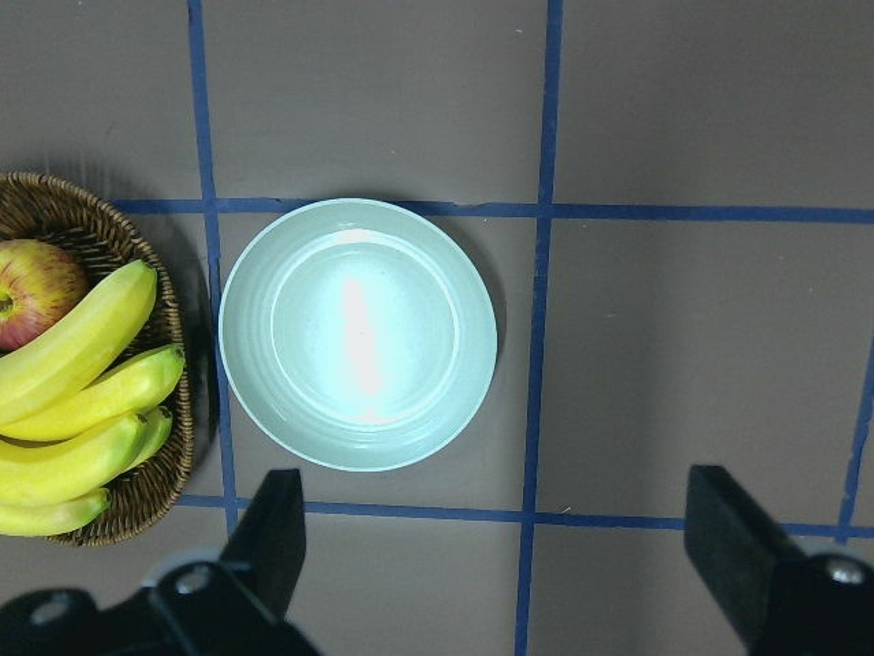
To protect a centred gripper from the basket at pixel (44, 208), on which side should a bumper pad go, left or right? Return JSON.
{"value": "left"}
If one arm comes in from the left edge of the photo and another from the right, which arm is nearer to the basket at pixel (44, 208), right or left? Return JSON.
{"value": "left"}
